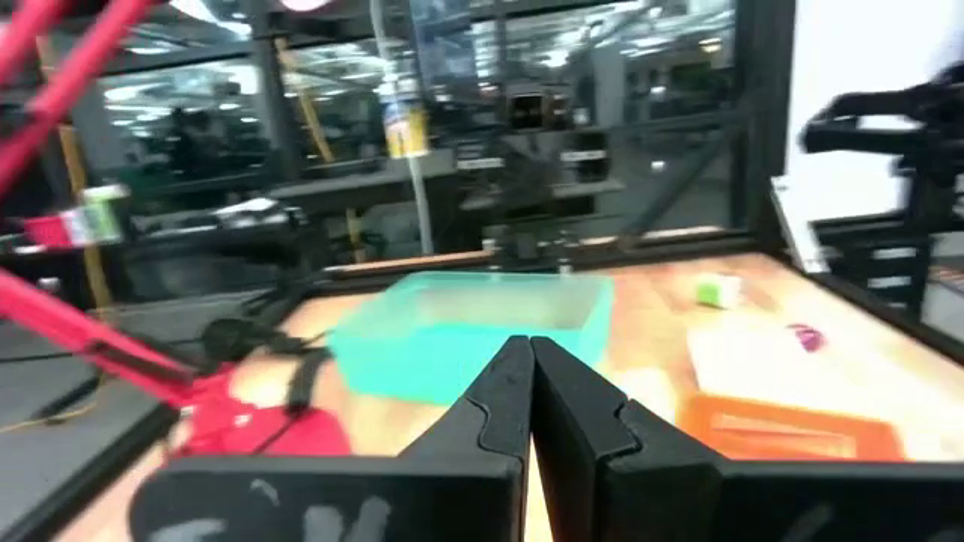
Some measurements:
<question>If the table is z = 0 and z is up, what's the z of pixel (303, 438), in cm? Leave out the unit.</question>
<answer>2.7</answer>
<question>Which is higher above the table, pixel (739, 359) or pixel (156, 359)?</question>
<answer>pixel (156, 359)</answer>
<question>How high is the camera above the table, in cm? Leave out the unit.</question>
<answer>25.3</answer>
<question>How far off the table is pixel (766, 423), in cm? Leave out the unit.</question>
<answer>4.8</answer>
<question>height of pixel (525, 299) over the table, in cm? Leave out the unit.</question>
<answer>3.5</answer>
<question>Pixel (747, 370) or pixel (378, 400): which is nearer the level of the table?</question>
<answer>pixel (378, 400)</answer>
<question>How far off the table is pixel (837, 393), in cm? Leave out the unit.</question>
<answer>0.0</answer>
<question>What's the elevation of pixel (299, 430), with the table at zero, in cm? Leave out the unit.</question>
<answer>2.9</answer>
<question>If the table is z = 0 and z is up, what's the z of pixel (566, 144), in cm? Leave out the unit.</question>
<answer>19.7</answer>
